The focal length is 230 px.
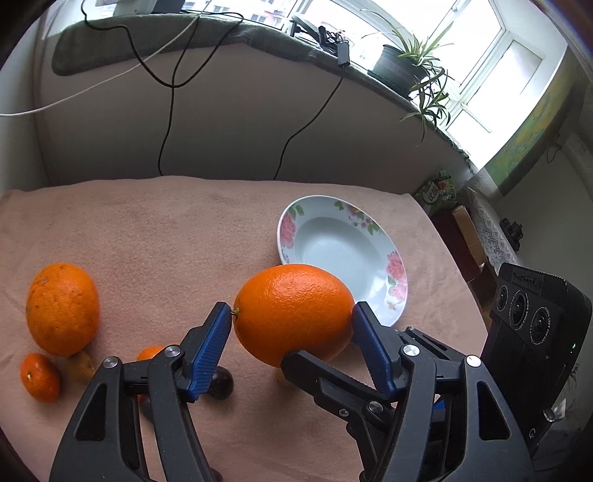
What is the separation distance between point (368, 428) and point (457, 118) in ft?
7.748

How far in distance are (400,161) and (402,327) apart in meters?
0.556

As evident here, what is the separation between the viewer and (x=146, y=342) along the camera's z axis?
14.2 cm

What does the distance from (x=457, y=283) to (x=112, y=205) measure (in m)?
0.597

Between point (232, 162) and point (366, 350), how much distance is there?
0.410m

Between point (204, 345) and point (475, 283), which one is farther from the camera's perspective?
point (475, 283)

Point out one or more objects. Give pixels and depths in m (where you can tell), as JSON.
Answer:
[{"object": "empty floral plate", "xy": [392, 270], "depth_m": 0.278}, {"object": "potted plant", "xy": [407, 62]}, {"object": "mandarin", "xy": [39, 376]}, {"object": "pink cloth", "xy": [166, 230], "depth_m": 0.202}]

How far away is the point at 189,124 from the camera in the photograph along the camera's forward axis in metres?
0.304

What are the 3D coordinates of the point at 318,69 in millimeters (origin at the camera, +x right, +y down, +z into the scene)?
(46, -306, 305)

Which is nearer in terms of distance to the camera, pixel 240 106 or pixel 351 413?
pixel 351 413

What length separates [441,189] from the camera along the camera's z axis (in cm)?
73.9

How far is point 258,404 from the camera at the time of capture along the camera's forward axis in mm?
150

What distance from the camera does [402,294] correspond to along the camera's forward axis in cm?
25.0

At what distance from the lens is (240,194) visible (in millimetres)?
273

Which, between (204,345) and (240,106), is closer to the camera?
(204,345)

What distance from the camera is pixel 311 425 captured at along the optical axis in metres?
0.152

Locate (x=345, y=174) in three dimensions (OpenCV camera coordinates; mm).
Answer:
(144, -195, 582)

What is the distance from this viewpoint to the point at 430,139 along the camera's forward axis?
567 mm
